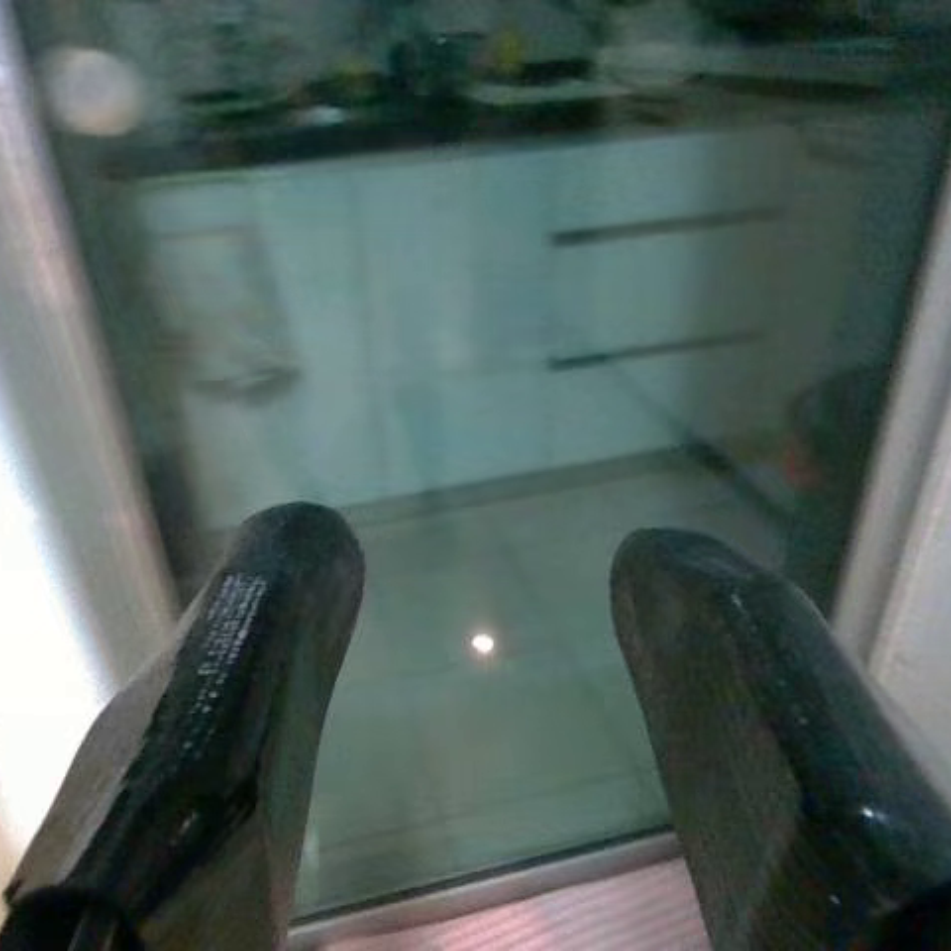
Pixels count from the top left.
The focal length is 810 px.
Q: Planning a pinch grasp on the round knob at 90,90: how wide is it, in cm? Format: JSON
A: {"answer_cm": 5.2}
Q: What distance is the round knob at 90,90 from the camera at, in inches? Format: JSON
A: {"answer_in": 17.5}
